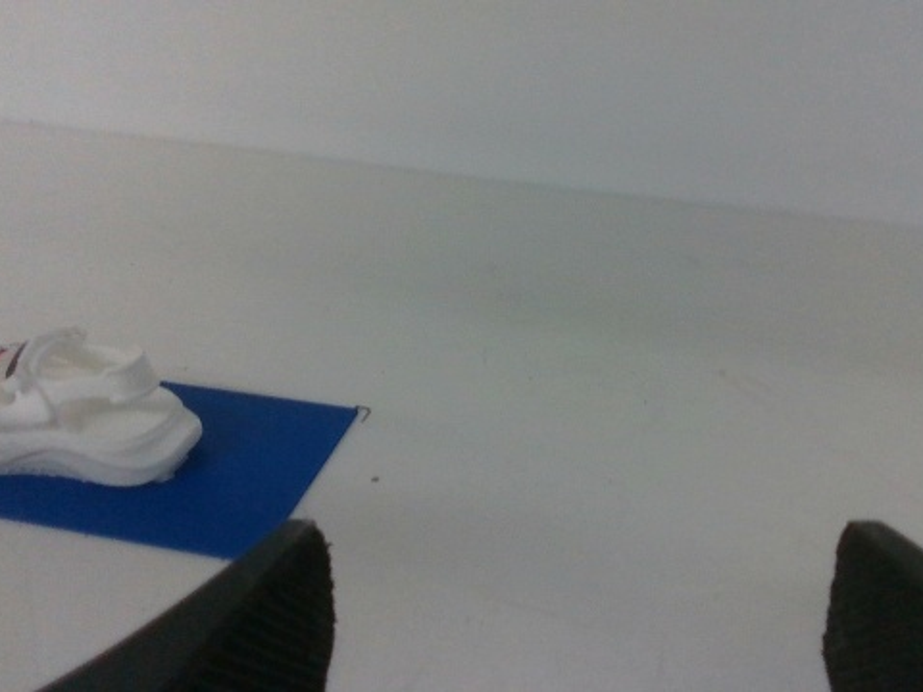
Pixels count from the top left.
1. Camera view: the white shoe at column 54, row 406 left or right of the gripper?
left
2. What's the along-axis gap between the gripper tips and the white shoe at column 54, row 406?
8.5 inches
